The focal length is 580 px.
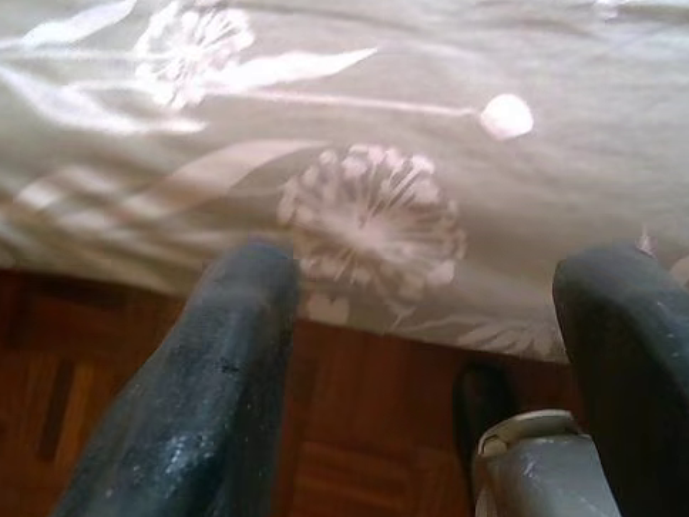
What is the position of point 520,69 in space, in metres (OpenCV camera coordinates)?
(0.074, -0.080, 0.233)

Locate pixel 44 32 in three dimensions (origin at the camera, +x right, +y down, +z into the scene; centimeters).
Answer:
(-14.2, -10.8, 27.8)

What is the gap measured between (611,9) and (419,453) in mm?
584

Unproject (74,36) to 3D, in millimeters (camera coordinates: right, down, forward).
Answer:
(-127, -105, 275)

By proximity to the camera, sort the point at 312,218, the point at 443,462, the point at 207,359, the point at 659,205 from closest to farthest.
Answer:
the point at 207,359
the point at 659,205
the point at 312,218
the point at 443,462

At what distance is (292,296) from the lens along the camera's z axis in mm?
96

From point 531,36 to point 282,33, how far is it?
0.109 metres

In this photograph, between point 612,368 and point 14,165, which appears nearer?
point 612,368

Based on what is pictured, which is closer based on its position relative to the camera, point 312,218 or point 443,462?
point 312,218

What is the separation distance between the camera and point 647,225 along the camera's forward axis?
0.224 meters

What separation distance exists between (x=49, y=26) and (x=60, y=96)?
35mm

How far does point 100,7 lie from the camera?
0.274 m

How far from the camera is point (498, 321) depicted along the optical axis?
0.879ft

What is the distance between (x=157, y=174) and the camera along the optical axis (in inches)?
10.63

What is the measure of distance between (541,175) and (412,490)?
1.845 feet

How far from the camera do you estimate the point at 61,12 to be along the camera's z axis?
27.7 cm

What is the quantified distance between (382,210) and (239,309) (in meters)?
0.182

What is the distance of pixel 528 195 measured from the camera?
23.3 cm

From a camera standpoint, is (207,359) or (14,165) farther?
(14,165)

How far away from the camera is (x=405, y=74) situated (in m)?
0.243

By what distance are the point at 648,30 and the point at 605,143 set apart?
51mm

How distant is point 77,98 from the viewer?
27.4 cm

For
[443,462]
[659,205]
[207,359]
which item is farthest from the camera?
[443,462]
